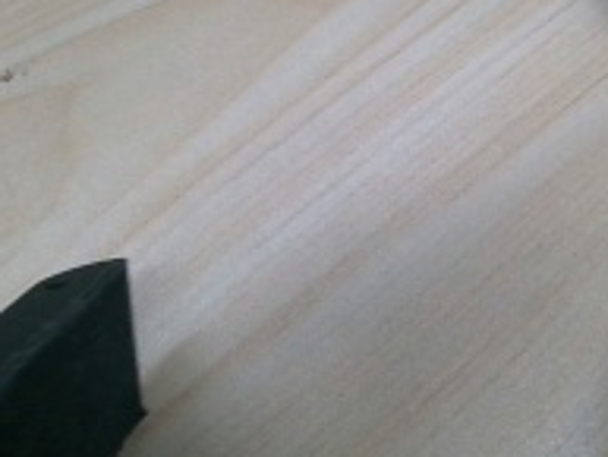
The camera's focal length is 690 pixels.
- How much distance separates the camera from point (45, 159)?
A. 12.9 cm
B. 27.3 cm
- A.
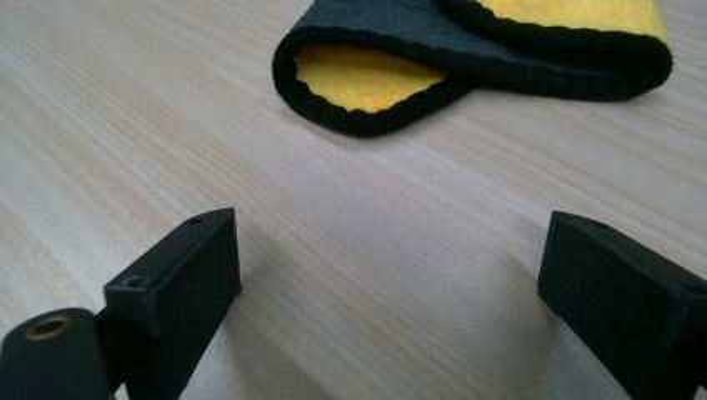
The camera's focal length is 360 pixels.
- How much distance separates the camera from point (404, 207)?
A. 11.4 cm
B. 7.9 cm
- A.
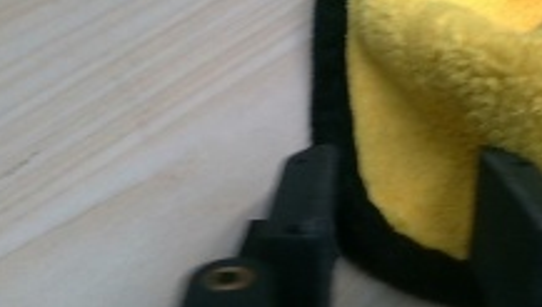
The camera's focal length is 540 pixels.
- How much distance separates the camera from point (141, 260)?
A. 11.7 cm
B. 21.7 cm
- A.
